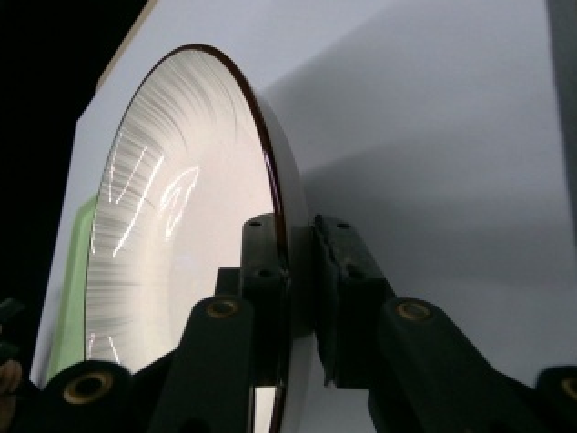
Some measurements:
measured depth of the point at (293,242) ... 9 centimeters
camera range to the point at (217,328) ... 6 centimeters
camera-to-point at (532,104) distance ... 13 centimeters
nearer item, the point at (350,215) vs the point at (284,59) ... The point at (350,215)
the point at (241,382)-the point at (514,182) closer to camera ... The point at (241,382)
the point at (514,182) → the point at (293,242) length ... 8 centimeters
